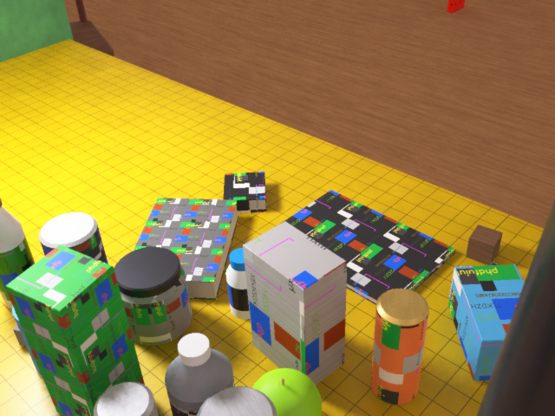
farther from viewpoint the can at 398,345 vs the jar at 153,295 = jar
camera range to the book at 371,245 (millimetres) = 895
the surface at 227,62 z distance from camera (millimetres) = 3246
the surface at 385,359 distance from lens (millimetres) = 644
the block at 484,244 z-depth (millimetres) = 850
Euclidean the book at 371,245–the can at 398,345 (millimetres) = 285
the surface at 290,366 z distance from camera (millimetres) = 707
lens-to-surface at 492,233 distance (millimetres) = 864
